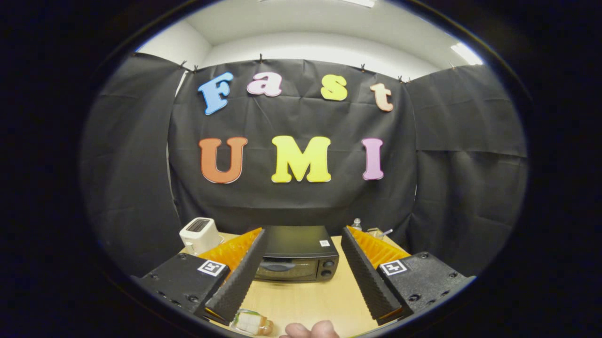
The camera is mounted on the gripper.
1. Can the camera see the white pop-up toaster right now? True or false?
true
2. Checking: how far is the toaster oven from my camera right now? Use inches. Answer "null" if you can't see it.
~15.8 inches
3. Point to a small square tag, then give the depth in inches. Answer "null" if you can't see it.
(324, 243), 18.3 inches
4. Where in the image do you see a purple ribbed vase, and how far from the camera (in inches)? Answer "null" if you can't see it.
null
